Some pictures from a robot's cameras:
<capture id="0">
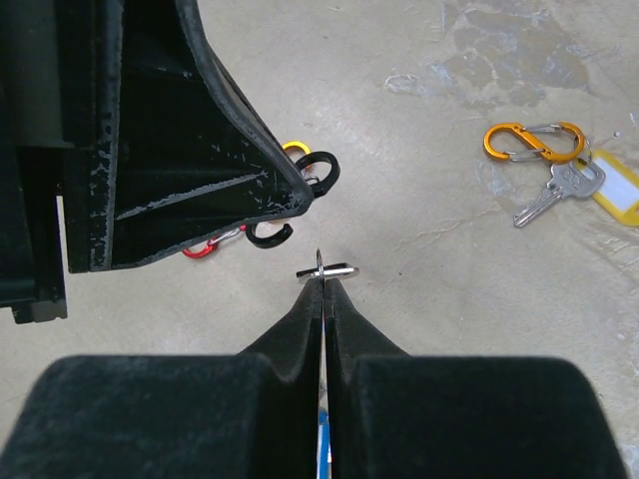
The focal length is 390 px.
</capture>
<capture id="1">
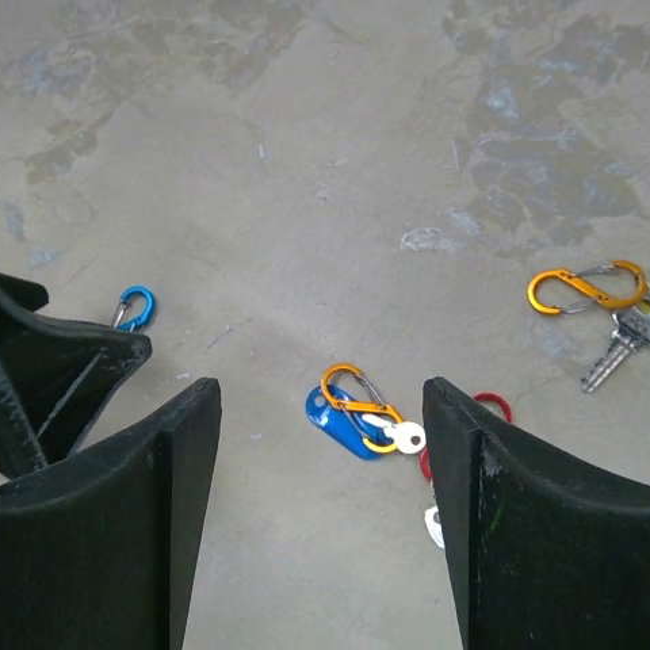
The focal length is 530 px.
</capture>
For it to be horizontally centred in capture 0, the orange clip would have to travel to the left.
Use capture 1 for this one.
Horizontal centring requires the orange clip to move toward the left.
